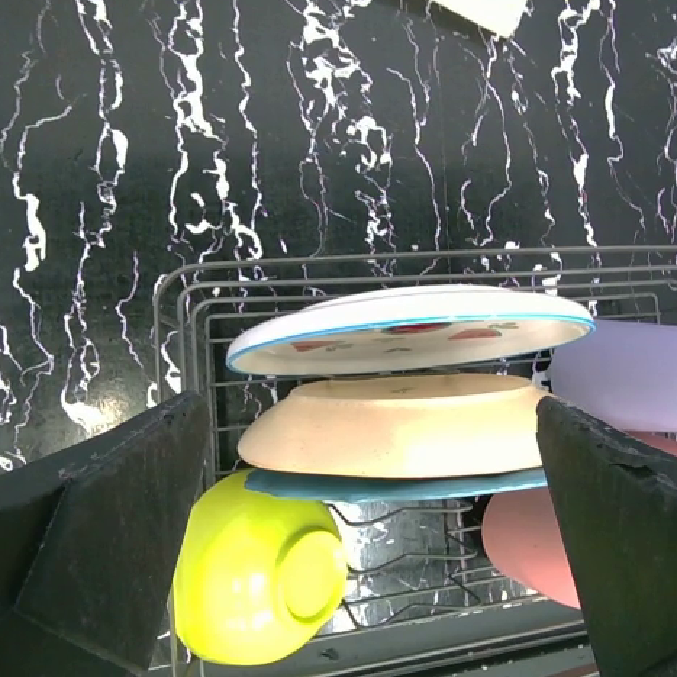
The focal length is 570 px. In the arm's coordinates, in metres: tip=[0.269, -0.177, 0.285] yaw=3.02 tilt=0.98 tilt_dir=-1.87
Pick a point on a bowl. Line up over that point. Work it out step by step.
Bowl: pixel (261, 567)
Going straight down, the gripper lands at: (308, 397)
Offset right in the image ≈ -0.018 m
Offset up in the image ≈ -0.089 m
Image right, in the arm's axes = (cos(yaw), sin(yaw)) = (cos(3.02), sin(3.02)) = (-0.993, 0.121)
Image up, in the arm's axes = (-sin(yaw), cos(yaw)) = (-0.121, -0.993)
Move = offset right × image right + offset up × image up = -0.018 × (-0.993, 0.121) + (-0.089) × (-0.121, -0.993) = (0.029, 0.086) m
New position = tip + move = (0.269, -0.177) + (0.029, 0.086) = (0.298, -0.091) m
Distance to move = √(0.029² + 0.086²) = 0.091 m
Already lined up (within 0.02 m)? 0.091 ≥ 0.02, so no
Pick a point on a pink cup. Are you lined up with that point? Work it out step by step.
Pink cup: pixel (522, 542)
Going straight down, the gripper lands at: (308, 397)
Offset right in the image ≈ 0.147 m
Offset up in the image ≈ -0.094 m
Image right, in the arm's axes = (cos(yaw), sin(yaw)) = (cos(3.02), sin(3.02)) = (-0.993, 0.121)
Image up, in the arm's axes = (-sin(yaw), cos(yaw)) = (-0.121, -0.993)
Move = offset right × image right + offset up × image up = 0.147 × (-0.993, 0.121) + (-0.094) × (-0.121, -0.993) = (-0.135, 0.111) m
New position = tip + move = (0.269, -0.177) + (-0.135, 0.111) = (0.134, -0.066) m
Distance to move = √((-0.135)² + 0.111²) = 0.175 m
Lined up (within 0.02 m)? 0.175 ≥ 0.02, so no
